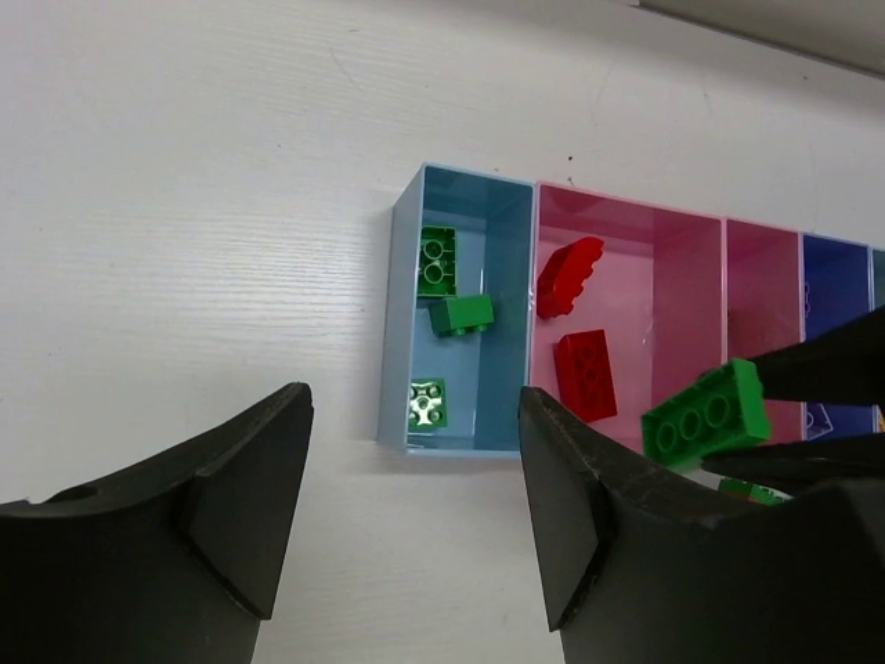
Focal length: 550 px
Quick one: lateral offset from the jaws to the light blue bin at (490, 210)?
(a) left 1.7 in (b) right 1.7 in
(b)

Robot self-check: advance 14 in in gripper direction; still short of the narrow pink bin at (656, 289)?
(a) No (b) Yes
(a)

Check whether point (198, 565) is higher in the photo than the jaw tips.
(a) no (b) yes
(a)

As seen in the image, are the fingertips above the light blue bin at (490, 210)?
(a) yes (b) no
(b)

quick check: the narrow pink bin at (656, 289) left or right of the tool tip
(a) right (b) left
(a)

